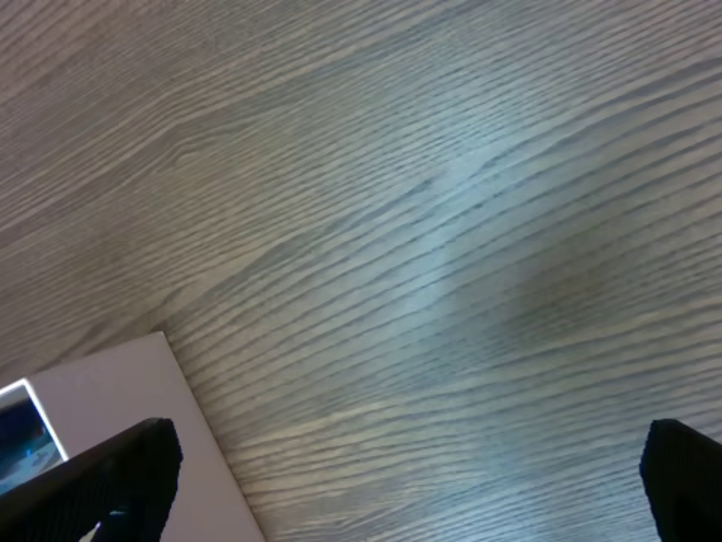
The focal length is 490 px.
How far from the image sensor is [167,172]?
34.8 cm

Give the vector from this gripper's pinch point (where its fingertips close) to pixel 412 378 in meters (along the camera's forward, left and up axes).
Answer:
(0.219, -0.026, -0.035)

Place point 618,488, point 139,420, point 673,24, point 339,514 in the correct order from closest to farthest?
point 673,24 → point 618,488 → point 139,420 → point 339,514

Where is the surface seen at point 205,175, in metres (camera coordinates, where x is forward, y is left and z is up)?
(0.340, 0.104, 0.065)

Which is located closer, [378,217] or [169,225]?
[378,217]

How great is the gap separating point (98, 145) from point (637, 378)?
1.283ft

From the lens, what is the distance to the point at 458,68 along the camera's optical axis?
0.931 feet

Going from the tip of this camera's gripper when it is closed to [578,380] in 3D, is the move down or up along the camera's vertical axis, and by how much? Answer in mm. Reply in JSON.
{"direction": "down", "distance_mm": 31}

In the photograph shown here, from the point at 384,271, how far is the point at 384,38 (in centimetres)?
14.3

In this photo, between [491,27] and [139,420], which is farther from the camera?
[139,420]

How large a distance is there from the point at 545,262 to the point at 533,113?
0.286ft

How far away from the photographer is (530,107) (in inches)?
10.80

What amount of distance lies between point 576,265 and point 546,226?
2.9 cm

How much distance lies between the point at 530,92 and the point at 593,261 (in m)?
0.104

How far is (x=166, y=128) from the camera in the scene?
1.131 ft

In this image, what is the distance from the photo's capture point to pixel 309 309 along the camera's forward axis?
329 mm

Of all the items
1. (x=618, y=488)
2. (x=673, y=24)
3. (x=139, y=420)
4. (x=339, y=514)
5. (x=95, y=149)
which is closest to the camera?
(x=673, y=24)

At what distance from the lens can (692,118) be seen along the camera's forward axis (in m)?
0.249

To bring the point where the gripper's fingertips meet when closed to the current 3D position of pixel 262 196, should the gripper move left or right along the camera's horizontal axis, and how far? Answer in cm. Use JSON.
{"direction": "left", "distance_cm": 7.2}

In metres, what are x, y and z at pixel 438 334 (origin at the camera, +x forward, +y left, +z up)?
(0.305, -0.049, -0.040)

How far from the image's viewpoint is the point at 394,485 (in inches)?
12.85

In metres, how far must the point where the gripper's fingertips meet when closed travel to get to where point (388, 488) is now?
0.259

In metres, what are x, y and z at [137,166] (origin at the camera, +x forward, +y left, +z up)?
(0.355, 0.155, 0.073)

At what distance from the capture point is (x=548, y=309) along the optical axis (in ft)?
0.932

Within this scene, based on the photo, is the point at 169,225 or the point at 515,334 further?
the point at 169,225

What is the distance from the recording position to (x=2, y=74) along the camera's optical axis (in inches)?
14.97
